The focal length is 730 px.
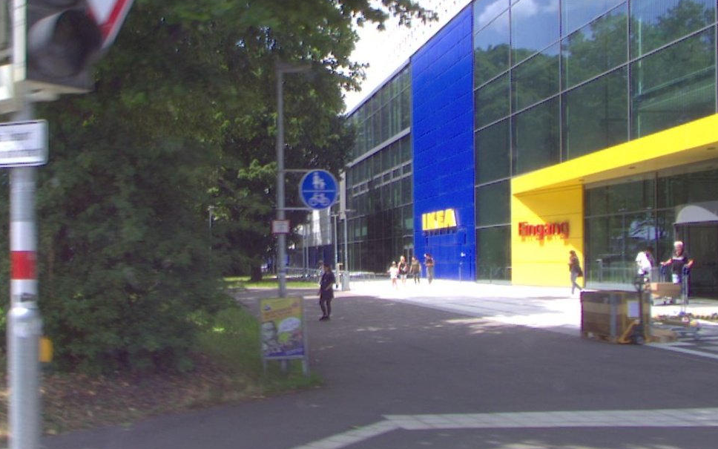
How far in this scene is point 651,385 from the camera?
406 inches

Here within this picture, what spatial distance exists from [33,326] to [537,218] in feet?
97.2

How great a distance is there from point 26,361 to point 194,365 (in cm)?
222

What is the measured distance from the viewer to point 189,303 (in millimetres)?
8726

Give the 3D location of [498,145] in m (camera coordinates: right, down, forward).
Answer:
(9.79, -5.46, 55.59)

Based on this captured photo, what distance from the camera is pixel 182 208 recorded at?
10.4m

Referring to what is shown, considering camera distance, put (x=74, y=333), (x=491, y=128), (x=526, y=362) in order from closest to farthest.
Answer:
(x=74, y=333), (x=526, y=362), (x=491, y=128)

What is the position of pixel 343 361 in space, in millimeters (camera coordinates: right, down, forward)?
(-317, 2405, 13319)

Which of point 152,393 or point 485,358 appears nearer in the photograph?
point 152,393

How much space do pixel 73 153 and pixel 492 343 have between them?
9795 millimetres

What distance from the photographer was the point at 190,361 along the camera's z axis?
9.37 meters

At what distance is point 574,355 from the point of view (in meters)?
13.5

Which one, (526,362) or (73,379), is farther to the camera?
(526,362)

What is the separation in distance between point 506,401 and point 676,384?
272 cm

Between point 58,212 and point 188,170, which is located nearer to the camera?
point 58,212

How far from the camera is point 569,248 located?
34.2 m

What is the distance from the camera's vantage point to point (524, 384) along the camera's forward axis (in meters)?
10.4

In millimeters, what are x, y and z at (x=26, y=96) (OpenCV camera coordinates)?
(-4202, -1584, 8785)

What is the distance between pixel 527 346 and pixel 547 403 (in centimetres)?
603

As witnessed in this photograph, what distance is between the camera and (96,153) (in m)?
8.27

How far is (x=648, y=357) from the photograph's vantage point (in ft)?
43.2

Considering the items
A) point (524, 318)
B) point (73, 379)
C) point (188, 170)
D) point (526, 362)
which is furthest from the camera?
point (524, 318)

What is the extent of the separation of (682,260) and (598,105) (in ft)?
120
